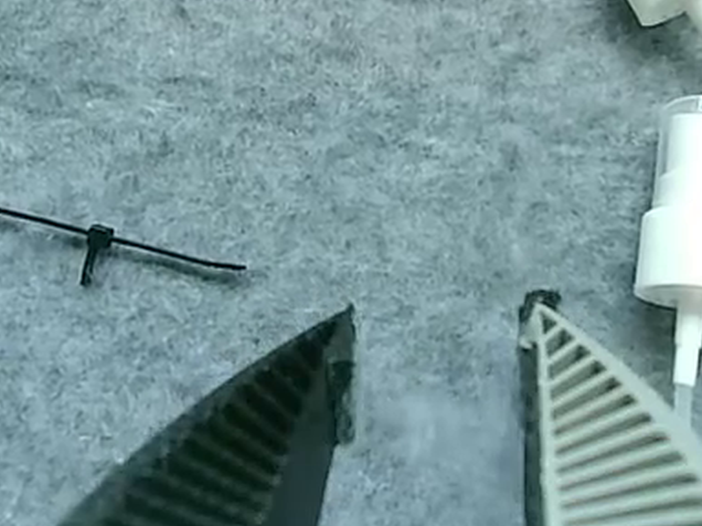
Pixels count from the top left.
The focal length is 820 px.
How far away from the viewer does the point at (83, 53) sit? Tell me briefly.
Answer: The depth of the point at (83, 53) is 20.1 centimeters.
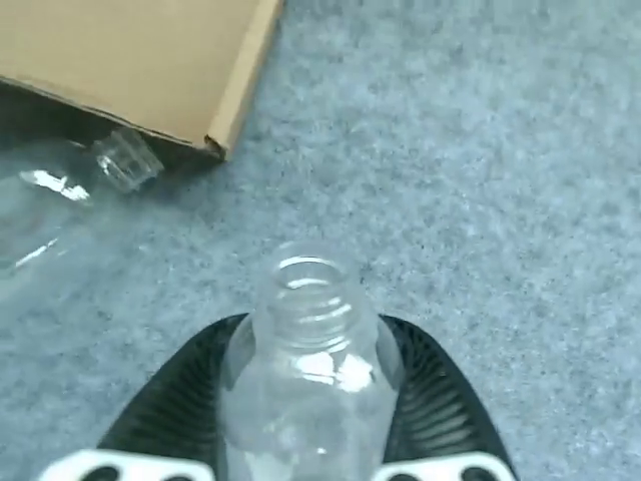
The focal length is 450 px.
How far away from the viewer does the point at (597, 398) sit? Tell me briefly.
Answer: The depth of the point at (597, 398) is 19.9 centimeters.
